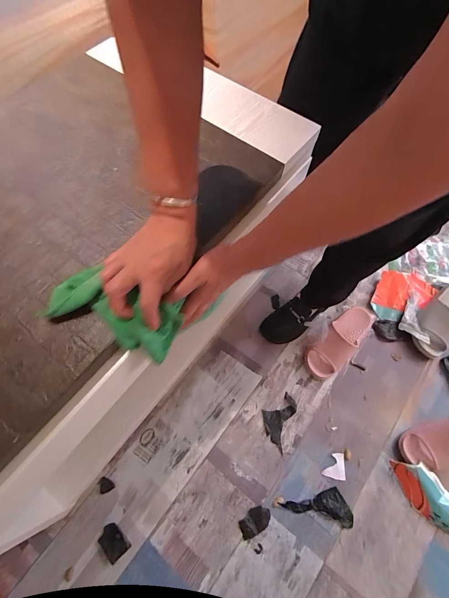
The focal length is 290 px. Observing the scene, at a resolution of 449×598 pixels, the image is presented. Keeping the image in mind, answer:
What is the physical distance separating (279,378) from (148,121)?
2.252 ft

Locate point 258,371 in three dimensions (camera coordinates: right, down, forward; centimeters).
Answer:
(9.3, 20.2, 81.9)

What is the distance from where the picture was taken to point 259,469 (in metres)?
0.71

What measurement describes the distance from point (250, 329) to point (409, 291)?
496mm

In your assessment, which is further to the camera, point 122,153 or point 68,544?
point 68,544

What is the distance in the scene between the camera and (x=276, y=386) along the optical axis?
79.9 cm

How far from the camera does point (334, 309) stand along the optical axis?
902mm

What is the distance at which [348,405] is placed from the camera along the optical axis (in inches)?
30.58

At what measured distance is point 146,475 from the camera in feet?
2.34

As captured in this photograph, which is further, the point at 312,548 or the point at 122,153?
the point at 312,548

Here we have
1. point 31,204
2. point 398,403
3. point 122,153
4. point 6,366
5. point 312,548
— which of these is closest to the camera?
point 6,366

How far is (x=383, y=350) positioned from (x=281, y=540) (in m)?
0.54

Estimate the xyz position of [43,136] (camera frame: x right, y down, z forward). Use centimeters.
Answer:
(-31.0, -28.0, 50.4)

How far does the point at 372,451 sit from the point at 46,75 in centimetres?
107.6

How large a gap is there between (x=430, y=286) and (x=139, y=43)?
38.92 inches

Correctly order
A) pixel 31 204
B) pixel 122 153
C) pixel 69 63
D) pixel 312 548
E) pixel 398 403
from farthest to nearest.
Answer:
pixel 398 403
pixel 312 548
pixel 69 63
pixel 122 153
pixel 31 204

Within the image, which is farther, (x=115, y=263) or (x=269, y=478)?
(x=269, y=478)

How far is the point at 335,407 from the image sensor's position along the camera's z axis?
773 millimetres

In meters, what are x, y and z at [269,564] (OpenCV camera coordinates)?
(0.097, 0.575, 0.635)

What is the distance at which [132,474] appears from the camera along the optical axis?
0.71m

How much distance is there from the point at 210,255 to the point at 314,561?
710 millimetres

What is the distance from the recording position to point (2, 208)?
436 mm

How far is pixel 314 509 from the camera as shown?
67.6 cm
